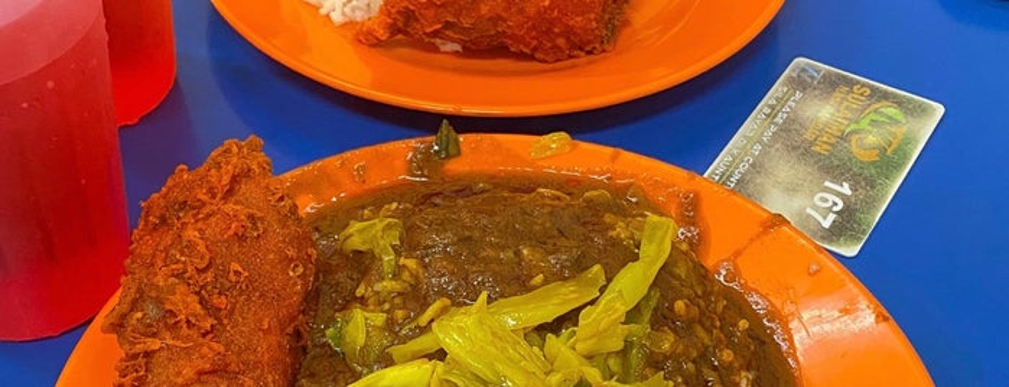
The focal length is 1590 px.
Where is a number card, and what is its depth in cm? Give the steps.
Location: (826, 150)
Opposite edges: (708, 176), (941, 116)
Span in pixels = √((941 − 708)² + (176 − 116)²) = 241 px
Actual span ≈ 8.0 cm
Distance = focal length × actual span / span in pixels = 1590 × 8.0 / 241 = 52.8 cm
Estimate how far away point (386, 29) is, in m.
0.54
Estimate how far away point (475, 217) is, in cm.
43.2
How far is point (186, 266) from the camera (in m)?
0.39
